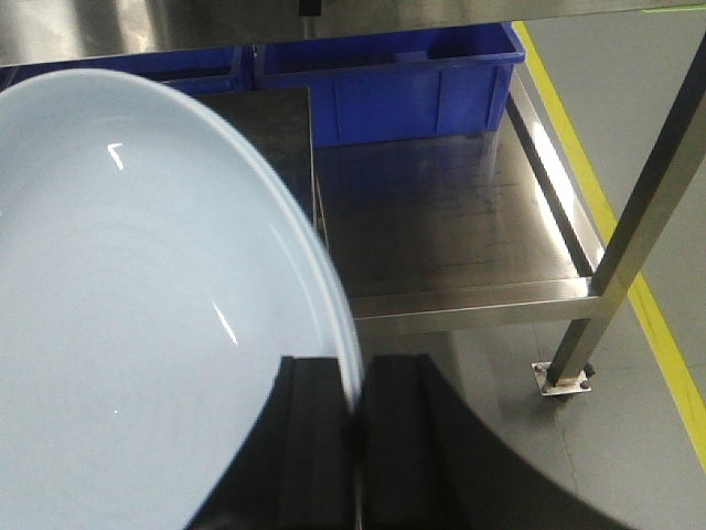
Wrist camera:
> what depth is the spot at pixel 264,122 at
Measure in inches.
19.0 inches.
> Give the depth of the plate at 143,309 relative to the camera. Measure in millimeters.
163 millimeters.
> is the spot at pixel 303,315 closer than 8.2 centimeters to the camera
No.
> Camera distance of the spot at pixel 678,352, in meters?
1.225 meters.
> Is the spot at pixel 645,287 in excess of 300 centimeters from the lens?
No.
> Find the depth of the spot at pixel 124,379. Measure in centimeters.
16.2 centimeters.
